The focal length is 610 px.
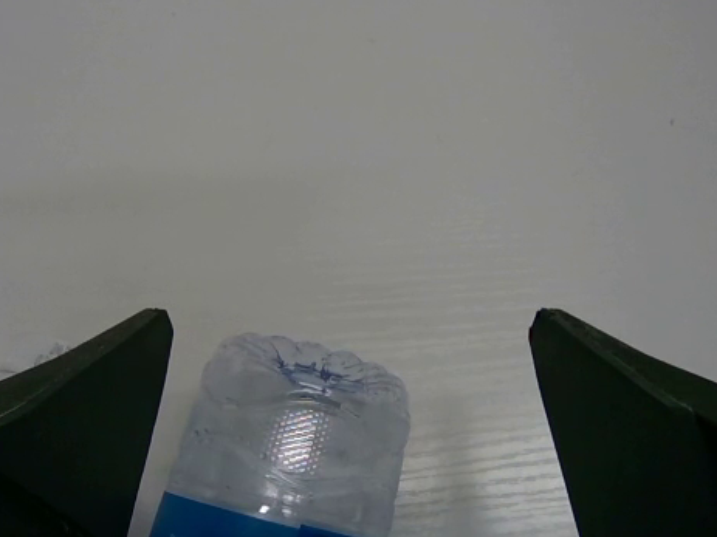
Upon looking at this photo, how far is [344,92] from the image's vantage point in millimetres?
263

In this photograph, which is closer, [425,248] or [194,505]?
[194,505]

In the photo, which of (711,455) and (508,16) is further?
(508,16)

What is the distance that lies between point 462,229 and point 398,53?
0.092 meters

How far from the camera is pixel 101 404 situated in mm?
111

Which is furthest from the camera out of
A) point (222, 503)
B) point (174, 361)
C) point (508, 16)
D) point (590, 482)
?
point (508, 16)

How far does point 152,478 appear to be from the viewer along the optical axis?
0.663 feet

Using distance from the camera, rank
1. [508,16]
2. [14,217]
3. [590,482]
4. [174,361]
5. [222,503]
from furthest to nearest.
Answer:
[508,16] → [14,217] → [174,361] → [222,503] → [590,482]

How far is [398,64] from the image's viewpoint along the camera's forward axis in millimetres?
270

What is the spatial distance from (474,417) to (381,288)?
2.21 inches

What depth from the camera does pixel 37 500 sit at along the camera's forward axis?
3.54 inches

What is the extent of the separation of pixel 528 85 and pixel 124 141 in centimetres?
17.6

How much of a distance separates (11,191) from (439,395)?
186 mm

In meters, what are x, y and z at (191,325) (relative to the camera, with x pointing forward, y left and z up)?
(0.222, 0.061, -0.021)

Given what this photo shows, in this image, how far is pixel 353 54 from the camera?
272mm

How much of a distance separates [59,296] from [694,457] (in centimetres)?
21.3

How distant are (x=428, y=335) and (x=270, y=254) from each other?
0.219 feet

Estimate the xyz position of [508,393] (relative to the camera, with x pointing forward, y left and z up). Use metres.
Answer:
(0.214, -0.052, -0.043)

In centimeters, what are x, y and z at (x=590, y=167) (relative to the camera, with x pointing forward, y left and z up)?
(24.9, -9.6, 4.2)

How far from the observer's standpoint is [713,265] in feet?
0.764

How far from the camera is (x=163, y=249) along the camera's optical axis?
0.767 ft

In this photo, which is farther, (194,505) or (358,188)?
(358,188)

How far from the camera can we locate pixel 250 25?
0.912 ft
